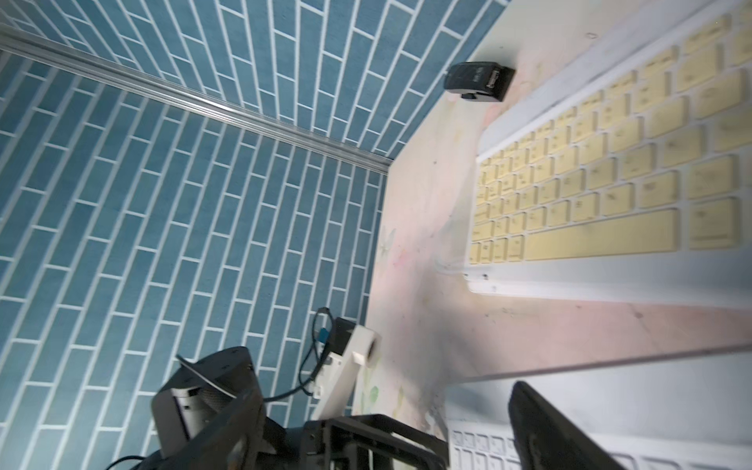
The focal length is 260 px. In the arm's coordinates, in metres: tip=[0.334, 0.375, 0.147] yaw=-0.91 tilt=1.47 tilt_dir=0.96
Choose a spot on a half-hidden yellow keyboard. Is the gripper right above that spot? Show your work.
Half-hidden yellow keyboard: pixel (612, 211)
Where the gripper would land: (634, 429)
Gap right in the picture ≈ 0.056 m, ignoring height (the point only appears left of the landing spot because of the viewpoint)
Gap up in the picture ≈ 0.079 m
Picture right, in the arm's axes = (cos(yaw), sin(yaw)) = (cos(-0.91), sin(-0.91)) = (0.614, -0.790)
Picture up, in the arm's axes = (-sin(yaw), cos(yaw)) = (0.790, 0.614)
Move = gap right · picture right + gap up · picture up = 0.056 · (0.614, -0.790) + 0.079 · (0.790, 0.614) = (0.097, 0.004) m
Goal = tip + move = (0.334, 0.375) + (0.097, 0.004) = (0.431, 0.379) m
Length of the move = √(0.097² + 0.004²) = 0.097 m
Lined up (within 0.02 m)? 0.097 ≥ 0.02, so no
